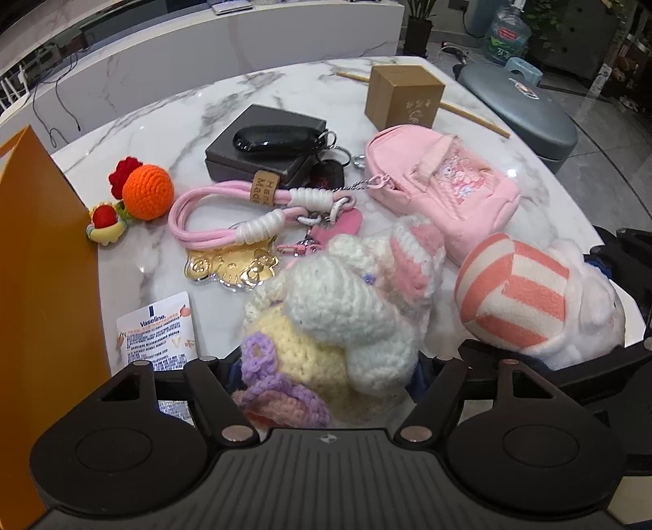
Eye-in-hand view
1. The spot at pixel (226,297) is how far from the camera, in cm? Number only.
18.5
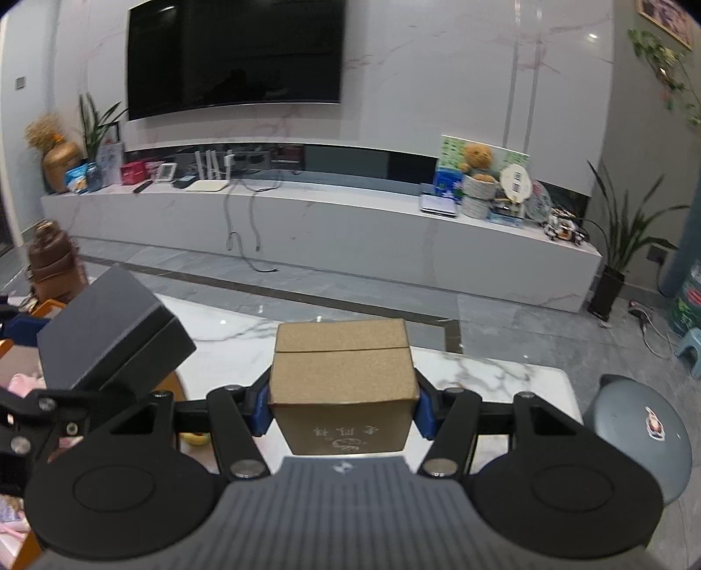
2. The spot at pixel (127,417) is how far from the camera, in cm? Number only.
7.2
